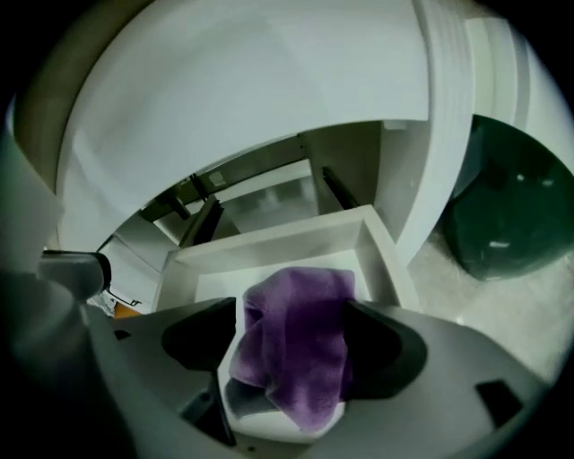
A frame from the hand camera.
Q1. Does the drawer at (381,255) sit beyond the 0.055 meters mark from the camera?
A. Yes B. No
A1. A

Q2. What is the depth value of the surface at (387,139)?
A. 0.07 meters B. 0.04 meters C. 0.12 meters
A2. A

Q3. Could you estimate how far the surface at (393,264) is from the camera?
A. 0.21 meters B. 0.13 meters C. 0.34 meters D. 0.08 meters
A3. D

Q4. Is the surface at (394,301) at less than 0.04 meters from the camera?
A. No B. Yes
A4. A

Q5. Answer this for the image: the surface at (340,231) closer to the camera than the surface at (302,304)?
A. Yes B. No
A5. B

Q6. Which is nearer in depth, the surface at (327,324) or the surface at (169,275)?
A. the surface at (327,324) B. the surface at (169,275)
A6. A

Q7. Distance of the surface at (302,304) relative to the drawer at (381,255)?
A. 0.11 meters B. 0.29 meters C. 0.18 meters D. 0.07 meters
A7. D

